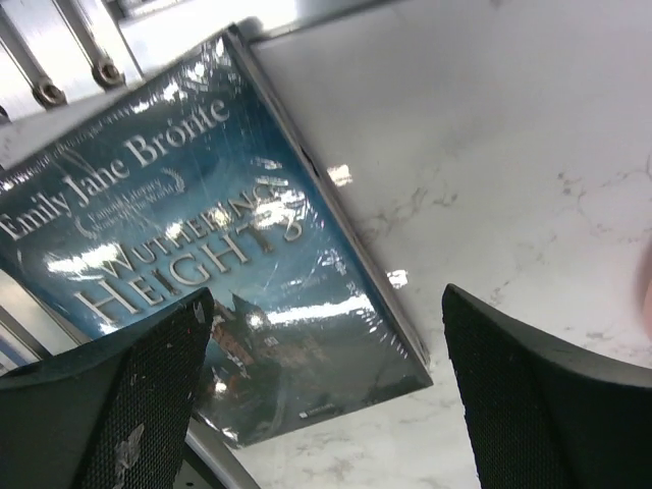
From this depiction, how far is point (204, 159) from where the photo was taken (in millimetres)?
156

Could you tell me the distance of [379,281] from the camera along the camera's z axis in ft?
0.681

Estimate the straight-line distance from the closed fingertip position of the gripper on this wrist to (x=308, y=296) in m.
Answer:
0.050

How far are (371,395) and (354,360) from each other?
36mm

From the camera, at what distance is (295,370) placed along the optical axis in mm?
229

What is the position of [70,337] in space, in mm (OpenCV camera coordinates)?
(-156, 55, 236)

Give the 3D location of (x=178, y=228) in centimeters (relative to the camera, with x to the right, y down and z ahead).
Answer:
(-6.7, -0.7, 17.3)

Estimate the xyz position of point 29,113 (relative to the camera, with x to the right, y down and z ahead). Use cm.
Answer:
(-12.8, -5.6, 16.6)

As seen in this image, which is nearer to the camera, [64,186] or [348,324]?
[64,186]

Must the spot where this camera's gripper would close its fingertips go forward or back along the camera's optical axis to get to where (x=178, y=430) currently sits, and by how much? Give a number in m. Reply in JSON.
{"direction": "back", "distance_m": 0.036}

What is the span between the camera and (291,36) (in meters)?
0.152

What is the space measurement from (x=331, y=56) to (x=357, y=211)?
0.071 m

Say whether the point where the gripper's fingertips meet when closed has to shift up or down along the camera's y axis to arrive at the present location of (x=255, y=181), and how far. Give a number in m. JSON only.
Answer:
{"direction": "up", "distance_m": 0.045}

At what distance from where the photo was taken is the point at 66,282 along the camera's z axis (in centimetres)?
18.8

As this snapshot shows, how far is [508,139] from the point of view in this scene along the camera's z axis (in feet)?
0.586

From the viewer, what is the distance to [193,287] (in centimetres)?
19.2

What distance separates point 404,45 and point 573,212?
0.399ft

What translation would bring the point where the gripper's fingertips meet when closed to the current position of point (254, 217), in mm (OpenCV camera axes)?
(-32, -31, 22)

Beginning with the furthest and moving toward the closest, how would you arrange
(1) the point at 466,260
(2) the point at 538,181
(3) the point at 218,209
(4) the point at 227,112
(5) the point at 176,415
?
(1) the point at 466,260 > (2) the point at 538,181 > (3) the point at 218,209 > (4) the point at 227,112 > (5) the point at 176,415

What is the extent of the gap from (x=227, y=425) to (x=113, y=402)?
200 mm

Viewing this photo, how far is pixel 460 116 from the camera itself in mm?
172

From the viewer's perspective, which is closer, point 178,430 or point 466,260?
point 178,430

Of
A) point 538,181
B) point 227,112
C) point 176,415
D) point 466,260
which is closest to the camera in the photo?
point 176,415

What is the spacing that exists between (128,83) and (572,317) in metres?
0.270

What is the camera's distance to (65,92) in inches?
6.39

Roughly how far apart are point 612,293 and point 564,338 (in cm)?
4.1
